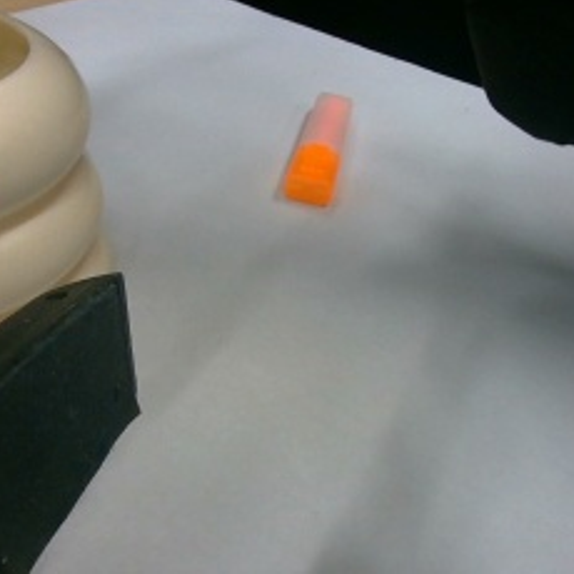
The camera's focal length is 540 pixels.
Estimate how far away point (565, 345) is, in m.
0.250
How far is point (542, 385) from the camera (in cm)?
23.0
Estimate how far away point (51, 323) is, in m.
0.072
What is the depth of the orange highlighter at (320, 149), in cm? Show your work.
Real size ≈ 2.4 cm
Edges: (299, 145), (340, 153)
Size in the image = √((340 − 299)² + (153 − 145)²) = 42 px
Depth = focal length × real size ÷ size in the image = 540 × 2.4 ÷ 42 = 30.9 cm
